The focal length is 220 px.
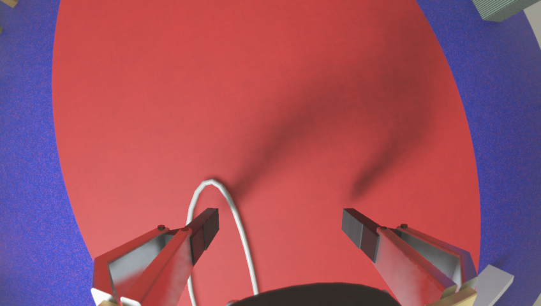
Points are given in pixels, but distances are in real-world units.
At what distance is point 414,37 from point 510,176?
6.596ft

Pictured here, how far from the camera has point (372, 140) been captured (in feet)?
0.650

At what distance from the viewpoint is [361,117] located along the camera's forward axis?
0.198 metres

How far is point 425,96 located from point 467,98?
1379 millimetres

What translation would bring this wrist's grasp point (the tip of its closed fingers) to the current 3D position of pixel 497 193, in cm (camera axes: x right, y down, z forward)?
(172.3, 25.5, 83.5)

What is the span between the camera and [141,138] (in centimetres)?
18.7

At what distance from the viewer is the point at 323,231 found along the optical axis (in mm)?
195

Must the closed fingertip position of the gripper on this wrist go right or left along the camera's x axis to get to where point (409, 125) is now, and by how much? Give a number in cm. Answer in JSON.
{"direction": "right", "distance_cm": 14.0}

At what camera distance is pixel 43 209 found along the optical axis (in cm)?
84.7

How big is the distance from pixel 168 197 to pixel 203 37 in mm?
160

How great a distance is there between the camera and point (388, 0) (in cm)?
20.2

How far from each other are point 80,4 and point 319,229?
1.429 ft

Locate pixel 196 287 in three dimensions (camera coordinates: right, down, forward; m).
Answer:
(-0.076, 0.139, 0.188)

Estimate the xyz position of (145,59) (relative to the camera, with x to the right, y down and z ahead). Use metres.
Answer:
(-0.130, -0.097, 0.188)

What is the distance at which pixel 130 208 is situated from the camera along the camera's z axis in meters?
0.186

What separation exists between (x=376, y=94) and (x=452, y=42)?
5.051 feet

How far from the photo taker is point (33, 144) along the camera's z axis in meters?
0.846

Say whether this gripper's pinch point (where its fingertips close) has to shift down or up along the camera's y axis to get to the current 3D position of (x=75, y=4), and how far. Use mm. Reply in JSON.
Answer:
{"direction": "up", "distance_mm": 279}

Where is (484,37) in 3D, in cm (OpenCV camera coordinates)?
(178.9, -96.3, 101.6)

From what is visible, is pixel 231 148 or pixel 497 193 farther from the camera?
pixel 497 193

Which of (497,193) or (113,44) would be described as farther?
(497,193)

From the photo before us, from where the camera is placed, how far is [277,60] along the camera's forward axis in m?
0.194

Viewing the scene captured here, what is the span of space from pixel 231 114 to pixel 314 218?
4.79 inches

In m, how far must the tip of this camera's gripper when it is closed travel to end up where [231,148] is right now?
0.075
